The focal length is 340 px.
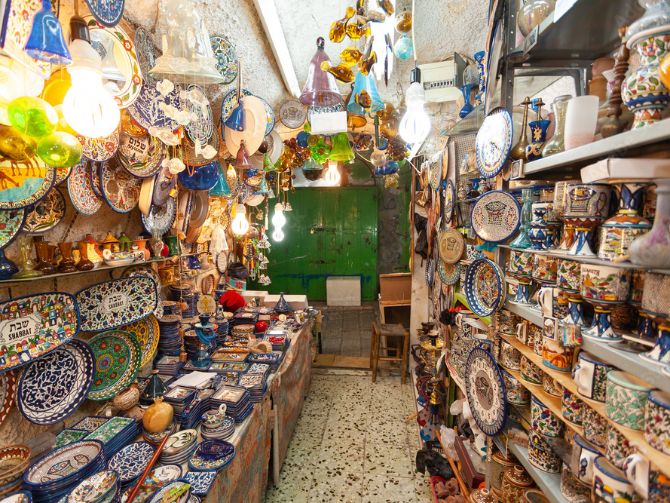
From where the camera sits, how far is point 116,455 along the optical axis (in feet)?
4.90

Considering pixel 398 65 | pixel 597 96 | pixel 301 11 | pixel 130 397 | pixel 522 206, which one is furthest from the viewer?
pixel 398 65

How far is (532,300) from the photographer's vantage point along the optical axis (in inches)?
53.3

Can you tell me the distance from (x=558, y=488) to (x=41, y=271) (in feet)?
6.63

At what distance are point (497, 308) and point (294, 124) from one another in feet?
8.38

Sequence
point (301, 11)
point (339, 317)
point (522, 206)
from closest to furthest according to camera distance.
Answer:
point (522, 206) → point (301, 11) → point (339, 317)

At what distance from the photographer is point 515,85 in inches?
81.5

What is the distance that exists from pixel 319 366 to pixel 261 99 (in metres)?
3.37

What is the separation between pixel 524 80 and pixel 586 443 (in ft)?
6.12

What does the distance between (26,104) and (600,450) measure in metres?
1.95

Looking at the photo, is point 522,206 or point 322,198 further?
point 322,198

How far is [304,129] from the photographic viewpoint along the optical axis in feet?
12.0

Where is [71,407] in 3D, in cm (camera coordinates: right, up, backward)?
(-114, -68, -146)

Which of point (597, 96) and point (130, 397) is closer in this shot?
point (597, 96)

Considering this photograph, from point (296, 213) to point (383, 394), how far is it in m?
4.62

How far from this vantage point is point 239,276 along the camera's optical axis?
14.0ft

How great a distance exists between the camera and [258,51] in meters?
2.45

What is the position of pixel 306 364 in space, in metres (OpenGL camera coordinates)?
(-0.31, -1.22, -3.67)

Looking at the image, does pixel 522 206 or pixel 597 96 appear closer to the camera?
pixel 597 96

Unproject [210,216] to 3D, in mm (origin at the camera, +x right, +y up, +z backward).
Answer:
(-1267, 360, -3444)

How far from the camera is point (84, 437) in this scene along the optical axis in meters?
1.51

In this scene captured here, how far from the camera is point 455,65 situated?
260cm

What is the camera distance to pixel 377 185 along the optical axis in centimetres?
743
